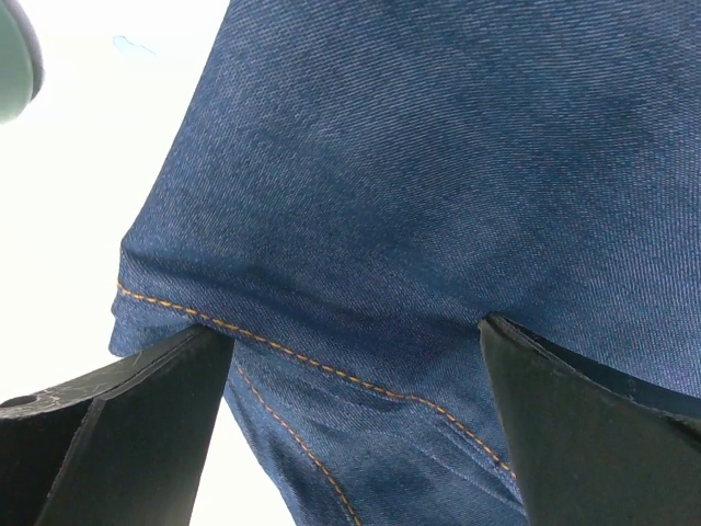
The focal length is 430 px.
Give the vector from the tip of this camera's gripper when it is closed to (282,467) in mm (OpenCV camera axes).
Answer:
(-28, 58, 14)

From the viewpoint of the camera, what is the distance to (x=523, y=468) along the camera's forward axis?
112 mm

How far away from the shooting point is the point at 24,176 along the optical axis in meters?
0.154

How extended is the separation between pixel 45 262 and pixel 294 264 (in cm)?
12.0

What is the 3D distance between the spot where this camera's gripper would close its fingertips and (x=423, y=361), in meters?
0.027

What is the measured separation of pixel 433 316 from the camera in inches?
5.35

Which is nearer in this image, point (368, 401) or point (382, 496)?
point (368, 401)

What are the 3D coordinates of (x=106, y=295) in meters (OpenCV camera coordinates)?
(-0.107, 0.011, 0.181)

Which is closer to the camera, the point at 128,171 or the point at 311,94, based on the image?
the point at 311,94

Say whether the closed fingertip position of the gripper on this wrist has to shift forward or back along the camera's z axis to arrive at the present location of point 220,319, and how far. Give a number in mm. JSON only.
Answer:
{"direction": "back", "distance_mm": 23}

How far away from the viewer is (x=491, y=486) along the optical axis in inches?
6.16

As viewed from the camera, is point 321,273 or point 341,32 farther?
point 321,273

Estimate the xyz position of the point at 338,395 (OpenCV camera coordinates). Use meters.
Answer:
(-0.006, 0.040, 0.138)

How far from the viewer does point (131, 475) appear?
0.084 m

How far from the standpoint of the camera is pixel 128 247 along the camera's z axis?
0.126 meters

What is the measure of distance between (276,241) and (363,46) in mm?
56

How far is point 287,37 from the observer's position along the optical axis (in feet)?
0.328

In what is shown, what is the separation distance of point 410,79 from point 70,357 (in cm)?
20.5

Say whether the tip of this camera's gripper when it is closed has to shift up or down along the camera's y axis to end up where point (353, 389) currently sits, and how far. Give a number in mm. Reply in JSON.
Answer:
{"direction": "down", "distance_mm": 20}

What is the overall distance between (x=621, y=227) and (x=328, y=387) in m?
0.096

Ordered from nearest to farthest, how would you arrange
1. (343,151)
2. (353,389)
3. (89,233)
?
(343,151) → (353,389) → (89,233)

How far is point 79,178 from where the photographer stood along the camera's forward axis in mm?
151

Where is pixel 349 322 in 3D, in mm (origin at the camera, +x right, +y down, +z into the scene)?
(-3, 17, 136)

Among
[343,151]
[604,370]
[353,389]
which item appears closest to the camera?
[604,370]

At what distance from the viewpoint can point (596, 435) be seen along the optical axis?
0.254 feet

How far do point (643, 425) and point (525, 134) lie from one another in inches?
2.86
